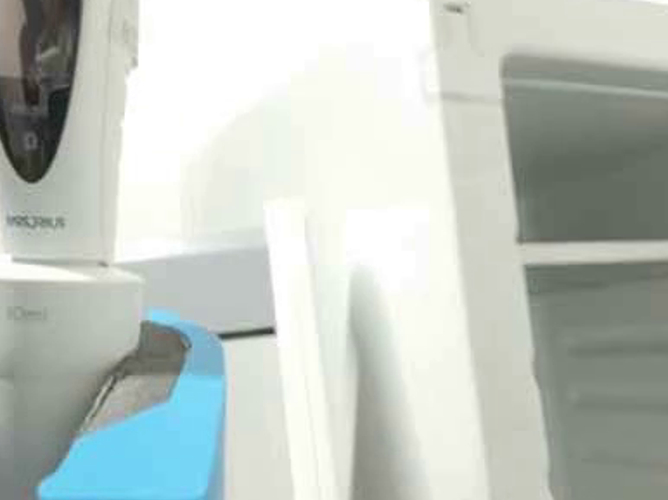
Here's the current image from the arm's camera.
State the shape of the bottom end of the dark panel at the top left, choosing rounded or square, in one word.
Rounded
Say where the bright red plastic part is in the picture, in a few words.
It's blue, at the lower left.
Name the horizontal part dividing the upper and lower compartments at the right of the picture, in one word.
Shelf
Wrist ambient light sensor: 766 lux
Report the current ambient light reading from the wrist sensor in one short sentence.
The wrist sensor reads 766 lux.
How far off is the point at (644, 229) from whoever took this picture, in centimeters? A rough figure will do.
Roughly 58 cm from the viewpoint.
